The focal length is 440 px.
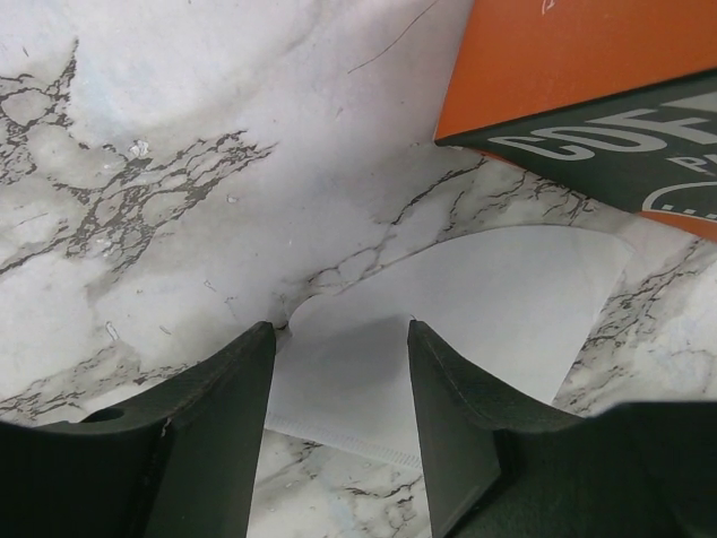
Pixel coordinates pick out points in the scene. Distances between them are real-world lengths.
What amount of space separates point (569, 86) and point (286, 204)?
9.1 cm

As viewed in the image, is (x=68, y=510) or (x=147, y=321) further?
(x=147, y=321)

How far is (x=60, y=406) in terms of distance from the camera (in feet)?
0.488

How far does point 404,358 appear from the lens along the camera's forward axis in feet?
0.537

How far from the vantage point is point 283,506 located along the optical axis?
17.4cm

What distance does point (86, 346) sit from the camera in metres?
0.145

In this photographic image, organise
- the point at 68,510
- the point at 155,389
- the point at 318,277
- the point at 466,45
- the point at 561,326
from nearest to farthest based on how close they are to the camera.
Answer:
the point at 68,510, the point at 155,389, the point at 466,45, the point at 318,277, the point at 561,326

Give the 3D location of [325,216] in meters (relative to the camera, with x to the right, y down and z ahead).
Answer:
(-0.011, -0.017, 0.145)

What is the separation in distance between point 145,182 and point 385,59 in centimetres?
8.2

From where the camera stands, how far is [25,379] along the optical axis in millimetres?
145

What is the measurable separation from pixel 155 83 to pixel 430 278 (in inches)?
4.14

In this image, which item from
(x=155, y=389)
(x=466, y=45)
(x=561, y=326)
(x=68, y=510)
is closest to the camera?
(x=68, y=510)

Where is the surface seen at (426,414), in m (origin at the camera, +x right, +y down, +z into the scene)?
(0.017, 0.036, 0.110)

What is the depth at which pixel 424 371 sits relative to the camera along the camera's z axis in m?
0.112

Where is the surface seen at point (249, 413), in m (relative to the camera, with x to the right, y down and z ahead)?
(-0.029, 0.038, 0.116)

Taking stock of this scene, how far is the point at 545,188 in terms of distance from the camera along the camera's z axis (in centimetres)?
15.4

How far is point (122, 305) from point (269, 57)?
3.56 inches

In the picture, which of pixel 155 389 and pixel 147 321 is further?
pixel 147 321

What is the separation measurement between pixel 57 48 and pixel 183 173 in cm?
4.5

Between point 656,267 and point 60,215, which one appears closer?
point 60,215

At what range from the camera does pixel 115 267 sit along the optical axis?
13.9cm

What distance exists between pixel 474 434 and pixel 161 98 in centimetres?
12.2

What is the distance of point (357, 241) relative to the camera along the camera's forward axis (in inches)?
5.86
